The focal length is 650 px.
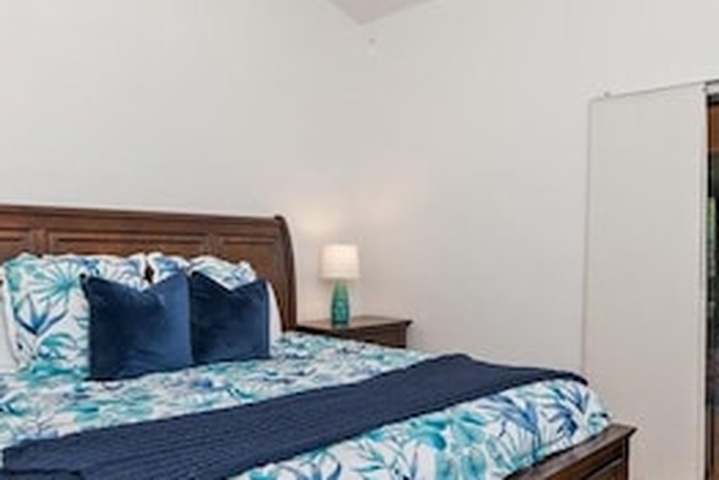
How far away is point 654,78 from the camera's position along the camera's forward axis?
10.9 feet

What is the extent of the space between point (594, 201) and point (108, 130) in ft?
8.69

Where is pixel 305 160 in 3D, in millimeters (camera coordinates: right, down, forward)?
(-353, -541, 4486)

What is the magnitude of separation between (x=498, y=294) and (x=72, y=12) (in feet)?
9.26

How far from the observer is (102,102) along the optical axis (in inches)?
138

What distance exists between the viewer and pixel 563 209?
366cm

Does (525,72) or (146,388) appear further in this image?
(525,72)

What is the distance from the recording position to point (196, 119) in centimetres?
390

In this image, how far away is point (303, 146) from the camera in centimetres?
447

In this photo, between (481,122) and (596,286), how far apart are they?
128 centimetres

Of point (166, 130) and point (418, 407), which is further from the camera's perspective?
point (166, 130)

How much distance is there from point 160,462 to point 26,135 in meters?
2.36

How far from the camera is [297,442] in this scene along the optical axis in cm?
160

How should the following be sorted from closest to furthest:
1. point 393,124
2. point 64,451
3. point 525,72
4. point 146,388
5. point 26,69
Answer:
point 64,451 → point 146,388 → point 26,69 → point 525,72 → point 393,124

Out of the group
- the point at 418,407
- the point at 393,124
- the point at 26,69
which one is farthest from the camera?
the point at 393,124

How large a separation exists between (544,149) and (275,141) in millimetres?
1729

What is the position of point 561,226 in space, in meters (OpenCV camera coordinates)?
(1.17, -0.07, 3.67)

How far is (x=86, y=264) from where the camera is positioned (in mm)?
3003

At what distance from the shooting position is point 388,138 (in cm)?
463

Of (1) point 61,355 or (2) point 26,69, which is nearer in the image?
(1) point 61,355

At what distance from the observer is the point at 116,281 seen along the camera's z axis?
2903 millimetres

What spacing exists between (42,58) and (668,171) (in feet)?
10.4

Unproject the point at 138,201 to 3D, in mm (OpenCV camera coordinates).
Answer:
(-1212, -208, 3650)
